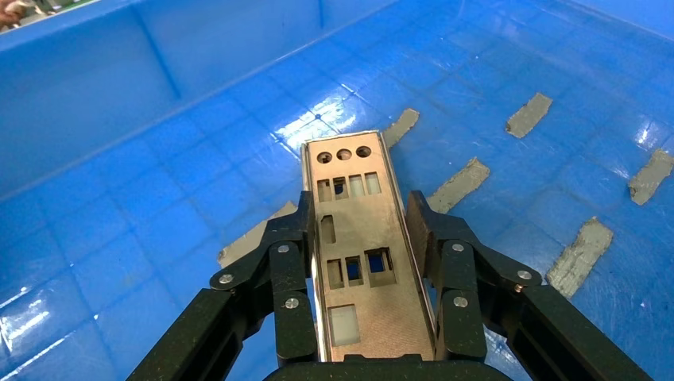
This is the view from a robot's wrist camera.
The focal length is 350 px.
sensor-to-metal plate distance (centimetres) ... 15.2
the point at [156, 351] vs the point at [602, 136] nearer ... point at [156, 351]
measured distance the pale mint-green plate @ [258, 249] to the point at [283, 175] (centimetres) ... no pale mint-green plate in this image
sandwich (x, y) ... sandwich not found
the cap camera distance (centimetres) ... not in view
